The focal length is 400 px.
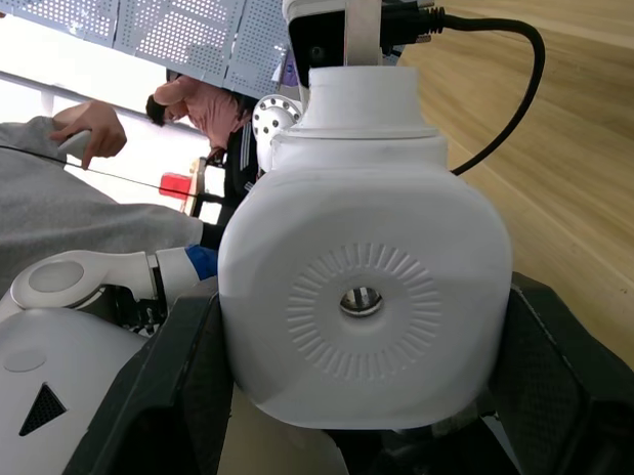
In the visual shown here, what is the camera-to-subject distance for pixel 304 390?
83mm

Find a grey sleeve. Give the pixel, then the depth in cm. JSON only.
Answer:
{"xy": [53, 208], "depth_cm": 72.6}

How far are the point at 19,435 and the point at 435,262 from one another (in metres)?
0.216

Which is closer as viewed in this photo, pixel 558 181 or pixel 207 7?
pixel 558 181

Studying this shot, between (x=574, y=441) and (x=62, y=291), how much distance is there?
1.116 ft

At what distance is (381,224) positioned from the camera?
7.1cm

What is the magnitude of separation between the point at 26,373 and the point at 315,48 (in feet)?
0.765

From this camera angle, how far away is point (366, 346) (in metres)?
0.080

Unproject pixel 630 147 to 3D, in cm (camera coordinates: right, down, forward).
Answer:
(23.9, -6.8, 30.1)

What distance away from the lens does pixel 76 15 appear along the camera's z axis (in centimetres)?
132.2

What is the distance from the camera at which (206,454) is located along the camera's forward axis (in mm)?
67

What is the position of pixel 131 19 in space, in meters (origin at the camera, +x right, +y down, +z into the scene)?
(-0.632, -0.741, 1.358)

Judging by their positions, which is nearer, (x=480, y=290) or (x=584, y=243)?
(x=480, y=290)

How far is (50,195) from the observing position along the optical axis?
0.742 metres

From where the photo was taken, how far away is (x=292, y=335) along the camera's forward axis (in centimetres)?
7.8

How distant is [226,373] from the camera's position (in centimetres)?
8.1

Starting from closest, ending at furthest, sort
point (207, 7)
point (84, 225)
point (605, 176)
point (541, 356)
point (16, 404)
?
point (541, 356) < point (16, 404) < point (605, 176) < point (84, 225) < point (207, 7)

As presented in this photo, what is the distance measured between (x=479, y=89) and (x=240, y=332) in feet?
1.589
